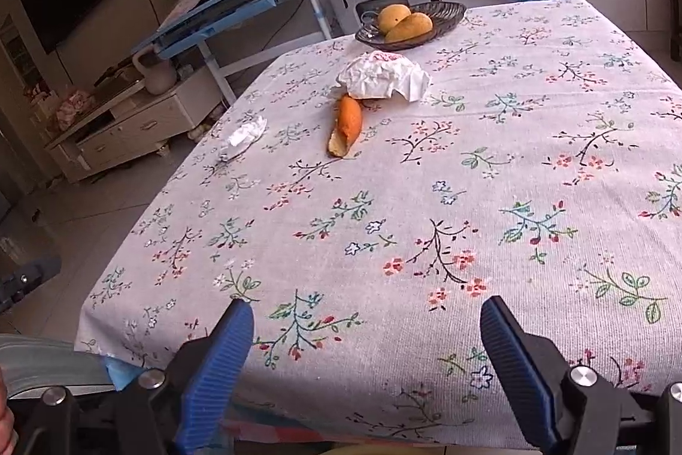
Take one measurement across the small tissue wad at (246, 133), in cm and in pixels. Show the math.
Real size ~ 6.2 cm
Opposite edges: (219, 158), (265, 118)
Size in the image = sqrt((265 - 219)**2 + (158 - 118)**2) = 61 px
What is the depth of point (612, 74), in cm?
24.4
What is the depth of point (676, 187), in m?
0.146
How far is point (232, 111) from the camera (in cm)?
45.2
